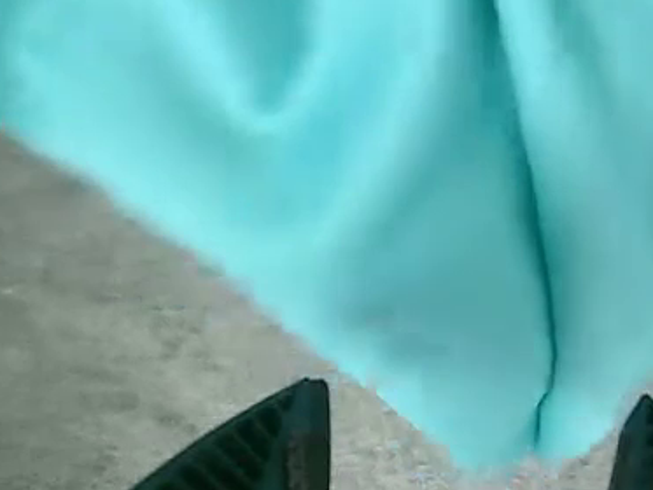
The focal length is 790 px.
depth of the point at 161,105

Somewhere near 14.4 cm.

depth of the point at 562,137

Somewhere near 13.6 cm.

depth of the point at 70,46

Somewhere near 14.1 cm.

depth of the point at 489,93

Somewhere near 13.6 cm.

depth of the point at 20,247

Somewhere near 16.6 cm.

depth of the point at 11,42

Somewhere near 14.1 cm.

